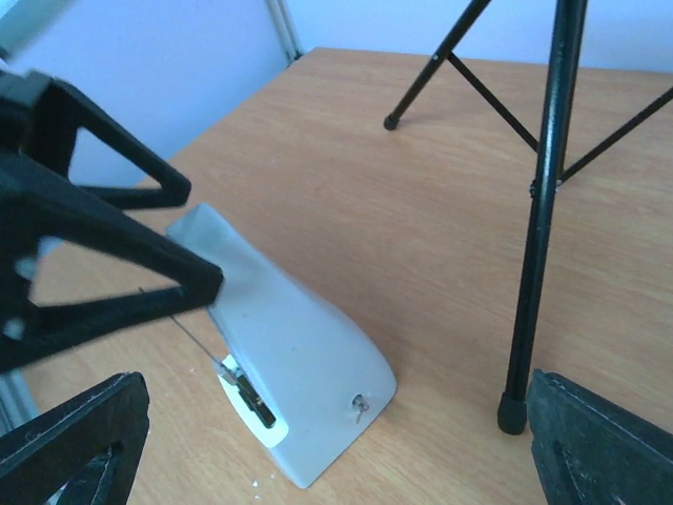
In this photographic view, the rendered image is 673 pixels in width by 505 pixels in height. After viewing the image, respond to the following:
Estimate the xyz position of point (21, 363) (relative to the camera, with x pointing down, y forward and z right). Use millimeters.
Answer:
(35, 125, -95)

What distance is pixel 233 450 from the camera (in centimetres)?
32.4

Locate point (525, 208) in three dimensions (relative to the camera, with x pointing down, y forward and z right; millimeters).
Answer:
(-39, 399, 186)

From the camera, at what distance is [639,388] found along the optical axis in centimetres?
27.2

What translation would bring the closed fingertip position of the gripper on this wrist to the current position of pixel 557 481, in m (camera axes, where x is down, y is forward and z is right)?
(0.012, -0.014, 0.044)

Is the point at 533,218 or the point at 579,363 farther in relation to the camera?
the point at 579,363

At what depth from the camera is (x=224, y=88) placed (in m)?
0.780

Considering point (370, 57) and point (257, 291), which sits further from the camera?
point (370, 57)

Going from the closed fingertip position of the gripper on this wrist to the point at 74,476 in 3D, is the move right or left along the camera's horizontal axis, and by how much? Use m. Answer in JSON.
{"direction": "left", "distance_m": 0.045}

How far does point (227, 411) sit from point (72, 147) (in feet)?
0.790

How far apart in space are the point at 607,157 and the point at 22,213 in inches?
18.80

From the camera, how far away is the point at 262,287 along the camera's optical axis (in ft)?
0.670

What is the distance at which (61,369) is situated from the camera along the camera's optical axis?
43.5 centimetres

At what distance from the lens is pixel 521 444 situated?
0.887 feet

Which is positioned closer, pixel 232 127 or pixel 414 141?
pixel 414 141

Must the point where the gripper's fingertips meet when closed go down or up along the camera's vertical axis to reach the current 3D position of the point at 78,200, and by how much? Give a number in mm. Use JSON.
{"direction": "up", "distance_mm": 48}

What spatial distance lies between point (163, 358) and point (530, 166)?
1.389 ft

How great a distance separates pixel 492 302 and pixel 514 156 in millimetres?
193

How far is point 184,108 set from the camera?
0.736 meters

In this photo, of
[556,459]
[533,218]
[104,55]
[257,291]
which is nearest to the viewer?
[556,459]

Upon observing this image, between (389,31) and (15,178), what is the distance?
69.2 centimetres

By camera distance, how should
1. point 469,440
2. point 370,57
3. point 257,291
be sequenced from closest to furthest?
point 257,291 < point 469,440 < point 370,57

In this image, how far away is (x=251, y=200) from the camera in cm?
53.7

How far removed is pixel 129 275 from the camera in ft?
1.665

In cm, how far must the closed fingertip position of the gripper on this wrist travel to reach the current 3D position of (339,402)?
18.3

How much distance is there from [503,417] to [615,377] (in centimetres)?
8.5

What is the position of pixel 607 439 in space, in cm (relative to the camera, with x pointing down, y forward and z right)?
(3.1, 6.7, 4.5)
